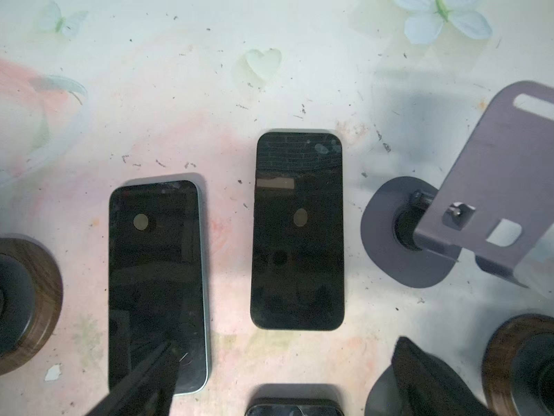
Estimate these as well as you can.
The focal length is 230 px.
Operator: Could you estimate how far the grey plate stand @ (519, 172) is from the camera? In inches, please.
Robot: 4.4 in.
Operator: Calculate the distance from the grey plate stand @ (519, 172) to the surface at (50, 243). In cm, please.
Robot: 31.5 cm.
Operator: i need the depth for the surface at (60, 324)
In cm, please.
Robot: 17.8 cm.
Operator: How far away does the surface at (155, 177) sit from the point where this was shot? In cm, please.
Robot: 20.3 cm.
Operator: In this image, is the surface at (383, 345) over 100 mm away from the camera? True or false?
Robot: True.
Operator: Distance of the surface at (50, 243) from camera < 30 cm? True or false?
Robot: True.
